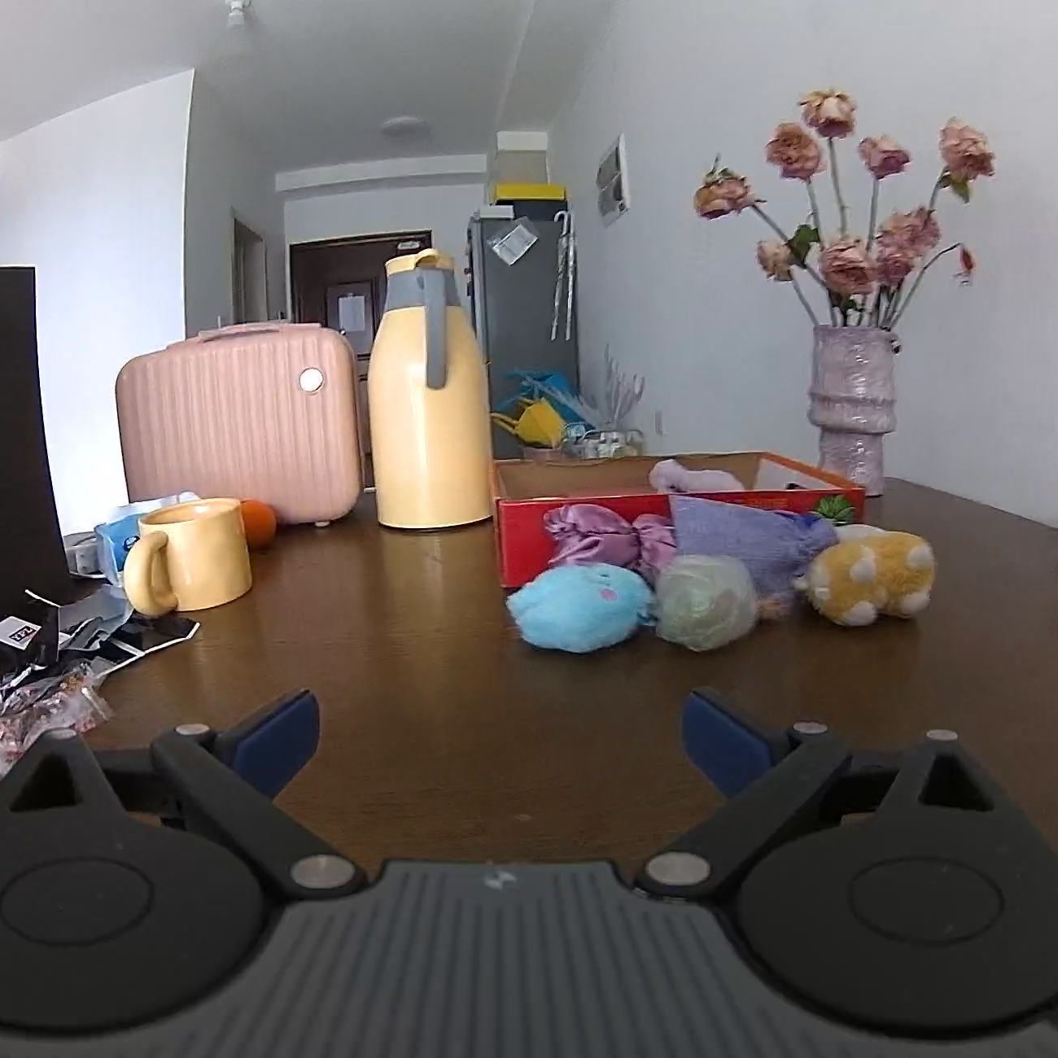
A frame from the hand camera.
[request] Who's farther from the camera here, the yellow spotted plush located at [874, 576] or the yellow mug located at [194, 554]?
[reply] My answer is the yellow mug.
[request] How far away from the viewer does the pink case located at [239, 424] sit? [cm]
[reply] 63.2 cm, roughly.
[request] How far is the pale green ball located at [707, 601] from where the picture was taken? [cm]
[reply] Approximately 32.8 cm.
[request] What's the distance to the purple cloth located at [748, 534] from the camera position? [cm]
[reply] About 39.7 cm from the camera.
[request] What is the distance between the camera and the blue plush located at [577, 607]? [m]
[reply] It's roughly 0.350 m from the lens.
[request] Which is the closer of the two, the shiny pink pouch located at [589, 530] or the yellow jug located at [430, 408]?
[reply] The shiny pink pouch is nearer.
